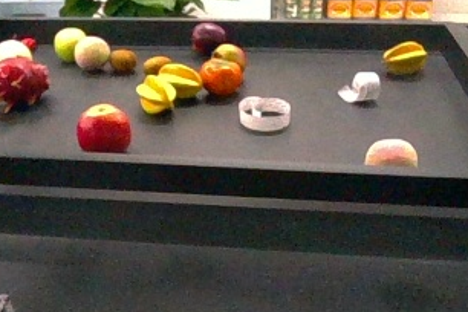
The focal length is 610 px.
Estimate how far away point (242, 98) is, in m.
1.265
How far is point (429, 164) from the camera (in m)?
1.010
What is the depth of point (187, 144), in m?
1.096
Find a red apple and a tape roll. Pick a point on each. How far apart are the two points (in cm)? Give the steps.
Red apple: pixel (103, 124), depth: about 103.6 cm
Tape roll: pixel (262, 113), depth: about 117.6 cm
Offset in the image plane: about 28.5 cm
Depth offset = 117.6 - 103.6 = 14.0 cm
Total distance = sqrt(offset in the image plane^2 + depth offset^2) = sqrt(28.5^2 + 14.0^2) = 31.8 cm
